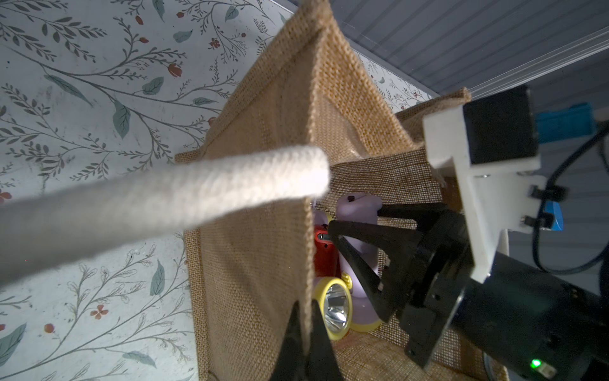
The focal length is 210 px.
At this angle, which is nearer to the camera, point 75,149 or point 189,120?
point 75,149

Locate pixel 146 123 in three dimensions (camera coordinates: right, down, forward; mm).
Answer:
(-189, -74, 255)

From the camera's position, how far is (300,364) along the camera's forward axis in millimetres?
63

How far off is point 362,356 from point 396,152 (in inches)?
7.90

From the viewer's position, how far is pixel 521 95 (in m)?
0.098

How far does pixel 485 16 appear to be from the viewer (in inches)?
17.94

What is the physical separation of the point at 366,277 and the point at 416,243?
49 millimetres

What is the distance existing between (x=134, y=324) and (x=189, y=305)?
5.2cm

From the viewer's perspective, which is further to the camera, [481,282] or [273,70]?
[481,282]

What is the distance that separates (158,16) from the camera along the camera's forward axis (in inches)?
10.93

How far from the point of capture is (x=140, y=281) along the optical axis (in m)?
0.233

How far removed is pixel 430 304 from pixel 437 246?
0.099 feet

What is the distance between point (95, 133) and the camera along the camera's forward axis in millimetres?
229

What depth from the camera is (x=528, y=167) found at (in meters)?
0.097

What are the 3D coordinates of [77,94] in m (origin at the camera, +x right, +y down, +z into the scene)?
(-0.239, -0.095, 0.225)

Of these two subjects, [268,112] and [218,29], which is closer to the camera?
[268,112]

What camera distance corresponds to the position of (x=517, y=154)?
98 mm
